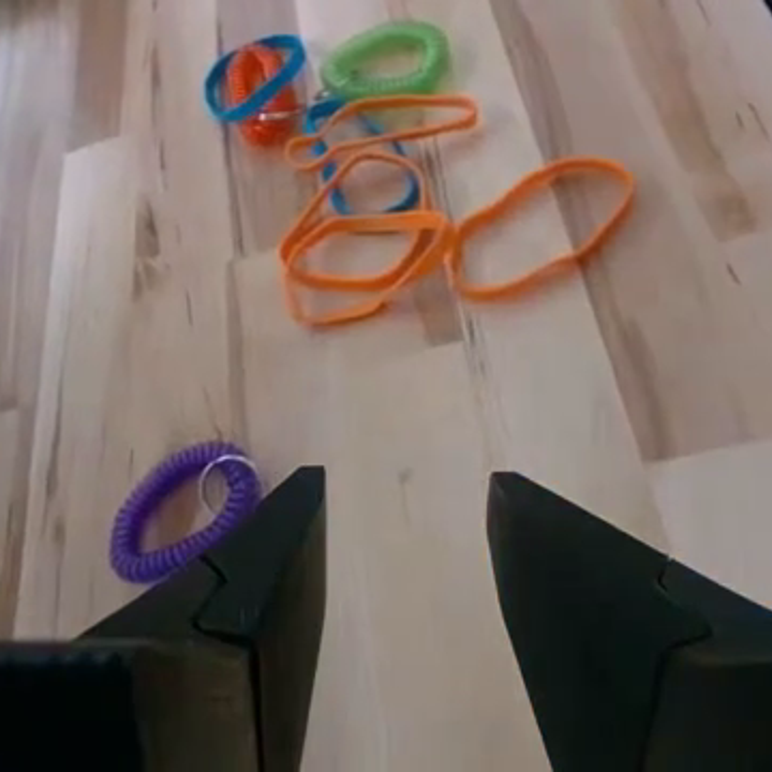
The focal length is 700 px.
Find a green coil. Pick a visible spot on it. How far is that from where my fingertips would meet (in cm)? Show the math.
Where the fingertips would meet: pixel (409, 513), depth ~ 11.0 cm
Green coil: pixel (399, 35), depth ~ 30.6 cm
Ahead = object depth - fingertip depth = 30.6 - 11.0 = 19.6 cm
Right of the fingertips ~ 1.4 cm
Down from the fingertips ~ -17.7 cm
Straight-line distance = sqrt(ahead**2 + right**2 + down**2) = sqrt(19.6**2 + 1.4**2 + (-17.7)**2) = 26.4 cm
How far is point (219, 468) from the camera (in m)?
0.244
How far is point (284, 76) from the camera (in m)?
0.306
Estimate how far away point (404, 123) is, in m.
0.291
